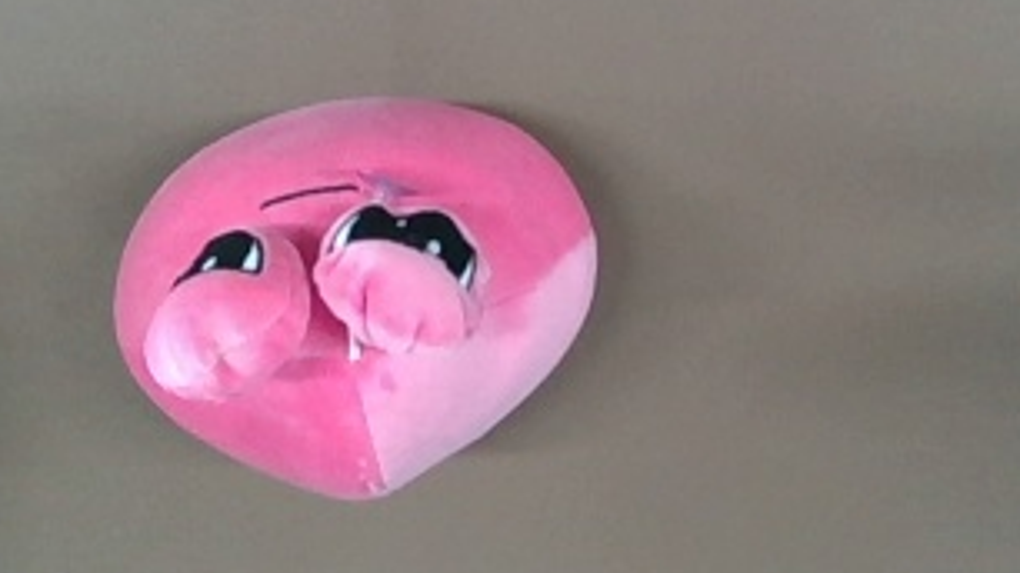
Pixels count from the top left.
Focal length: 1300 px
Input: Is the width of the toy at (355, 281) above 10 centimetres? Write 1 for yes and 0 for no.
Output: 1
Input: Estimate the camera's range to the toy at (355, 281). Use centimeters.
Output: It's 40.2 centimetres away.
